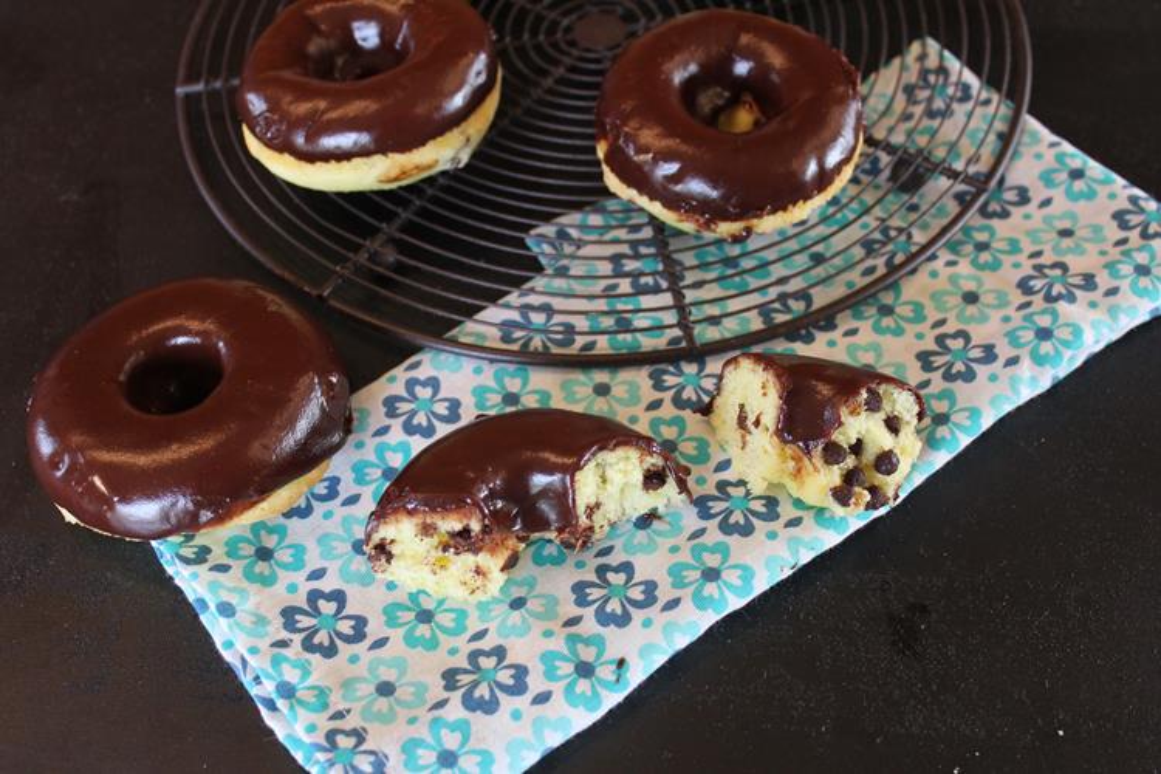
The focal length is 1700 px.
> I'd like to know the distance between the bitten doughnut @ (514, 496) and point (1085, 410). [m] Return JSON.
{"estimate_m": 0.156}
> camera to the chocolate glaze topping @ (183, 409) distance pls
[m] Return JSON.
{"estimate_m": 0.441}
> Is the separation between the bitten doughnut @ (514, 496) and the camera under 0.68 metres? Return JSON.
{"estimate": true}
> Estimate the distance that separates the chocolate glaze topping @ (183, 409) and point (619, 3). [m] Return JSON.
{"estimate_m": 0.207}
